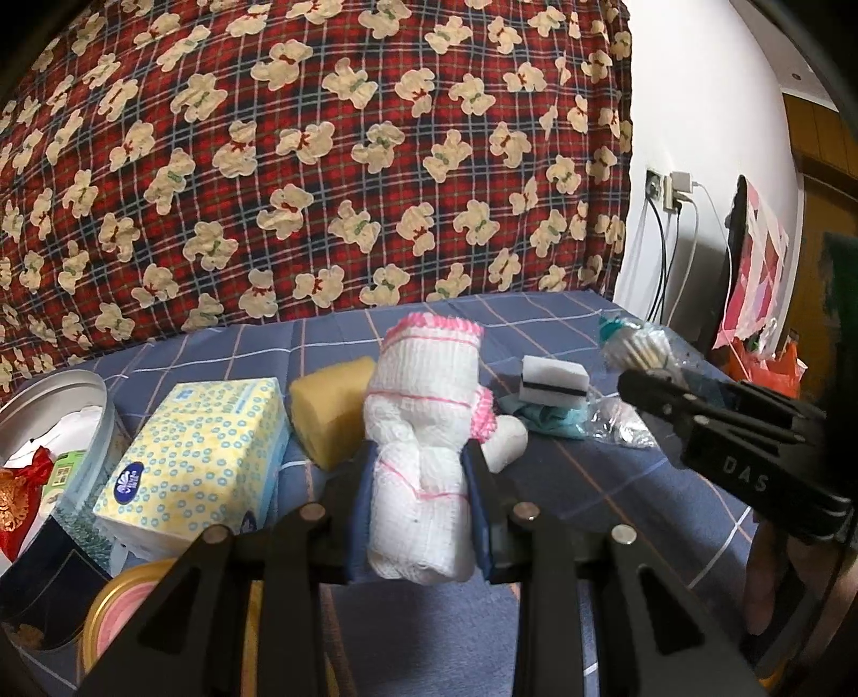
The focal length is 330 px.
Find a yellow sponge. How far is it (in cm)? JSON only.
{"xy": [328, 395], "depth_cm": 19.0}
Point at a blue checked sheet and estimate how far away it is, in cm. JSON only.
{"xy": [394, 637], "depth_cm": 11.3}
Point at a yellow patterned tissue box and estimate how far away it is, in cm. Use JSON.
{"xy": [201, 465], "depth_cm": 13.4}
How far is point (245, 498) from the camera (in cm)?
14.3
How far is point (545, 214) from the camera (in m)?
0.48
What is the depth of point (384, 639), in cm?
11.2
